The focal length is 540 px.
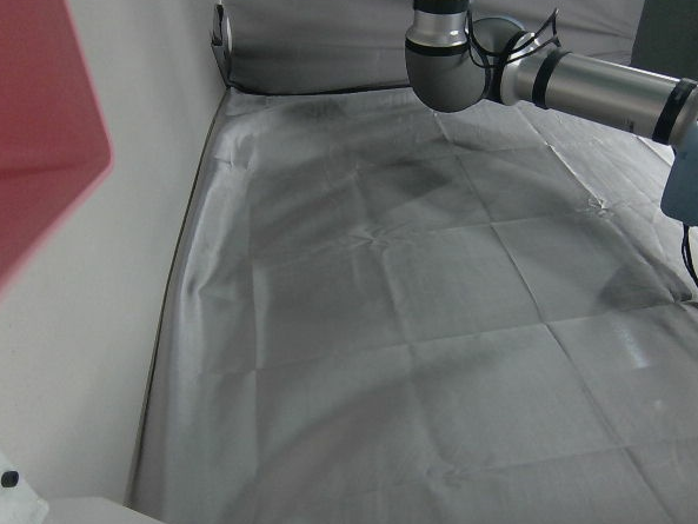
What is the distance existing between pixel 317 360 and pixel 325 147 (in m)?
0.509

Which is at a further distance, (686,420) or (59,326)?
(686,420)

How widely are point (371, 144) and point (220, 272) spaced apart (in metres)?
0.438

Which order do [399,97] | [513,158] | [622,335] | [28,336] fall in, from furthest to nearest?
[399,97] > [513,158] > [622,335] > [28,336]

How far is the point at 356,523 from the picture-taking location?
50.1 centimetres

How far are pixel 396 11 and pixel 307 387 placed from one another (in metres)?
0.918

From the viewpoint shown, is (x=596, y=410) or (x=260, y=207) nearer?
(x=596, y=410)

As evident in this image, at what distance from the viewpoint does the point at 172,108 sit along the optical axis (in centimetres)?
77.3

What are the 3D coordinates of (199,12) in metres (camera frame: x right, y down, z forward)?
(-0.269, -0.449, 0.978)

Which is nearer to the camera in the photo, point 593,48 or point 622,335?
point 622,335

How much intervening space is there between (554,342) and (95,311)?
50.9cm

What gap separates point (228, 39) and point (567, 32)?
0.760 m

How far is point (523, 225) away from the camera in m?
0.833

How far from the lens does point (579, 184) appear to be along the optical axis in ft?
2.998

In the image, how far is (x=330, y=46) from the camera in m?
1.215

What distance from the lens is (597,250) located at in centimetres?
78.3

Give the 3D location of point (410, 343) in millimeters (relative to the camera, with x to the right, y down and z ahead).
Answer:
(75, 99, 662)

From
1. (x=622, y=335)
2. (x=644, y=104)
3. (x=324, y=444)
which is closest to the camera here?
(x=324, y=444)

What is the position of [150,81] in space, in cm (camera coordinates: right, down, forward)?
(-25.3, -22.9, 69.2)

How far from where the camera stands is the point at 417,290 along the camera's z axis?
28.85 inches

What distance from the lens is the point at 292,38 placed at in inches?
47.42

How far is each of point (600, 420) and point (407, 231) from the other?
1.244 ft

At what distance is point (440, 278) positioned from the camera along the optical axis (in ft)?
2.454
